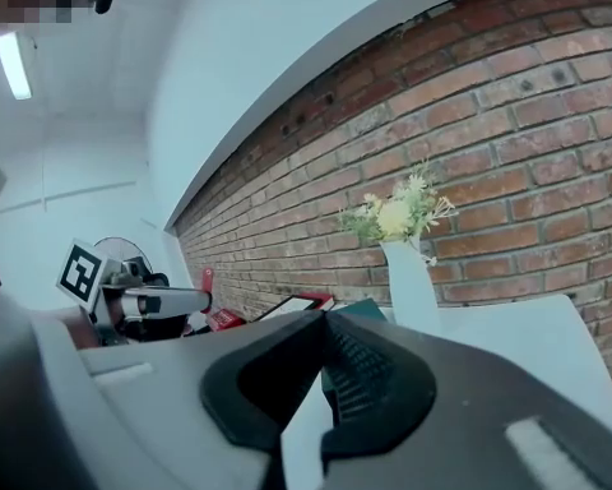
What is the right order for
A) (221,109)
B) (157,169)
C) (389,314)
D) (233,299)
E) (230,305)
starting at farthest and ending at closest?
(157,169) > (230,305) > (233,299) > (221,109) > (389,314)

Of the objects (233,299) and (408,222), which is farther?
(233,299)

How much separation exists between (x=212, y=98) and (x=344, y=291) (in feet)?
2.929

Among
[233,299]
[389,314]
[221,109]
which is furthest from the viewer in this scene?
[233,299]

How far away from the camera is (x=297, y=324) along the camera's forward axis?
9.5 cm

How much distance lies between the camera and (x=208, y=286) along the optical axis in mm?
256

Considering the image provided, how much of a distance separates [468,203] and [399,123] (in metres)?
0.241

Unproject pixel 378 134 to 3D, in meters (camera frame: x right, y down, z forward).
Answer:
(0.174, -0.269, 0.402)

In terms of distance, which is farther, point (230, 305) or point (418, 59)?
point (230, 305)

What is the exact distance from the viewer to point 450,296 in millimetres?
405

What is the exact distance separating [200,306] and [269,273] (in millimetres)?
689

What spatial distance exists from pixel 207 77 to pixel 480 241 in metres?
1.119

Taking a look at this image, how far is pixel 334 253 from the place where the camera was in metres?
0.614

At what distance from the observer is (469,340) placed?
0.296 meters

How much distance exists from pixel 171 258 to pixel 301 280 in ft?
7.535

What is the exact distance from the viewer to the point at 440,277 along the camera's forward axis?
1.345ft

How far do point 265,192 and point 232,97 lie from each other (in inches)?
14.65

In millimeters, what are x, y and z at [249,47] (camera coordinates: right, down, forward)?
(-193, -589, 404)

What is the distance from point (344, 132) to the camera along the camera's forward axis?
0.456 metres

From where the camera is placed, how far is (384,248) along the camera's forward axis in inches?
13.75

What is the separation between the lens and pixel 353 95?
1.318ft

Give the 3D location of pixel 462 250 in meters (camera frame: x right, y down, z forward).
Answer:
(0.351, 0.022, 0.358)

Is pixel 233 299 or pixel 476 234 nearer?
pixel 476 234
